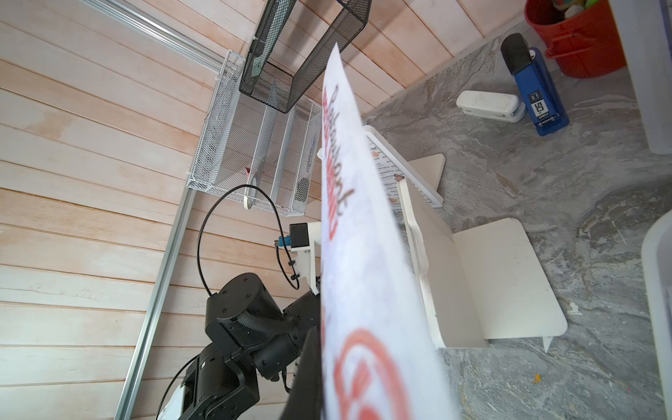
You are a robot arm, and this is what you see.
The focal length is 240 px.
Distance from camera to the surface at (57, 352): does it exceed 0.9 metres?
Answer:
no
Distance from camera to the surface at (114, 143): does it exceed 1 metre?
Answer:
no
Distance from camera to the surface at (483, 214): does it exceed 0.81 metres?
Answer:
no
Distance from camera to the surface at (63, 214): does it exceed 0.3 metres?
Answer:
yes
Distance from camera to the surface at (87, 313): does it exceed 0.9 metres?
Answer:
no
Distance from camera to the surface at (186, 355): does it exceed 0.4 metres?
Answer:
yes
